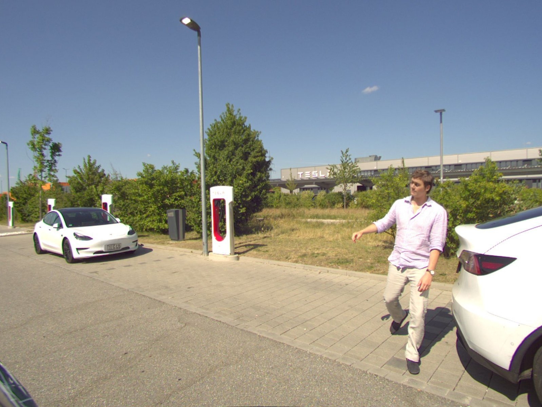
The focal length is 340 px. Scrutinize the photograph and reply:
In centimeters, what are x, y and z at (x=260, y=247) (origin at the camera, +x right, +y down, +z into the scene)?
(-29, 118, 931)

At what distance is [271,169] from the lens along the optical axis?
17159 millimetres

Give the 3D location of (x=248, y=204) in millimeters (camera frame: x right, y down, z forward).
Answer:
(-833, 33, 12608)

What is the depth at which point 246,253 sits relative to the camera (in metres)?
8.77

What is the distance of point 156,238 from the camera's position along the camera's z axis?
13.1 meters

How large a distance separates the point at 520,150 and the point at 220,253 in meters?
64.6

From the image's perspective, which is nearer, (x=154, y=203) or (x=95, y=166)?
(x=154, y=203)

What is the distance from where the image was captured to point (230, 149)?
596 inches

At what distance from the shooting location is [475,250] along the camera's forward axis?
270 cm

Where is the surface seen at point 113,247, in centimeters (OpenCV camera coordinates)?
(-431, 116, 918)

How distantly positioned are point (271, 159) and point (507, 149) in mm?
56794

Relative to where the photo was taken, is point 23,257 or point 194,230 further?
point 194,230

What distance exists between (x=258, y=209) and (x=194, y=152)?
4390 millimetres

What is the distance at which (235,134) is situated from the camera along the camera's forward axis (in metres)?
15.9

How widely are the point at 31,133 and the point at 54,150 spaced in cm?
149

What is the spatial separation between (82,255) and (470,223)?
8.83 metres

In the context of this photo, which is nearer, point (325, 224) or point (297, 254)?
point (297, 254)

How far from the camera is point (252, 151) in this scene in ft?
52.3

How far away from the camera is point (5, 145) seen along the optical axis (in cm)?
2424

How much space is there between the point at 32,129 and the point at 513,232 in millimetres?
23930

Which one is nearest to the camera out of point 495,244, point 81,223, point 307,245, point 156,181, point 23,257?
point 495,244

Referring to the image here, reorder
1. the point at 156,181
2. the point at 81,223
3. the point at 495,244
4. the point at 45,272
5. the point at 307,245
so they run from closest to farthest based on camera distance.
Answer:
the point at 495,244 → the point at 45,272 → the point at 307,245 → the point at 81,223 → the point at 156,181

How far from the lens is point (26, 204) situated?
30.1 meters
